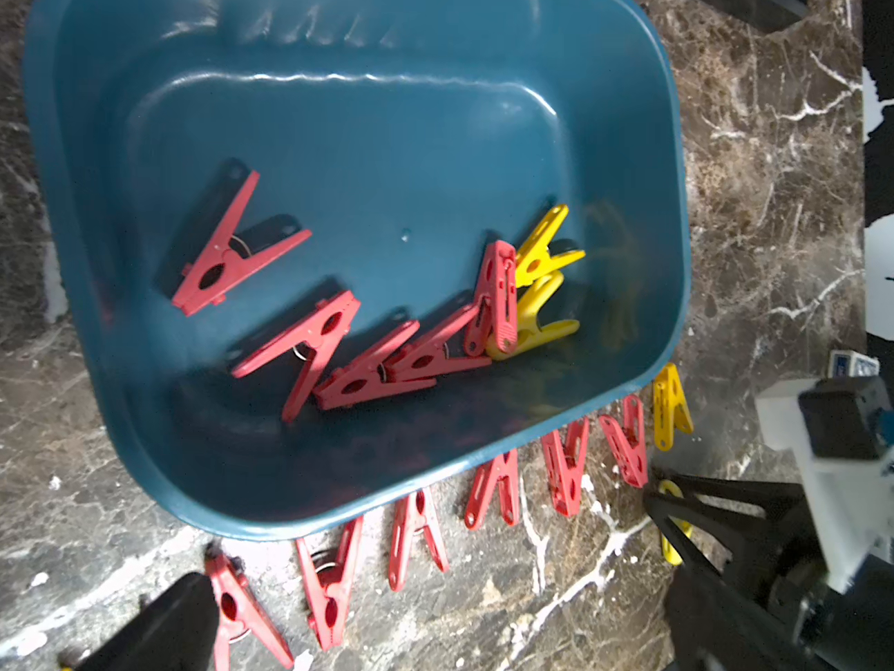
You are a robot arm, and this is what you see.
For the fingertips to be even with the single storage box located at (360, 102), the arm must advance 16.4cm.
To center the single storage box on the tool axis, the gripper moves 3.4cm left and 7.7cm up.
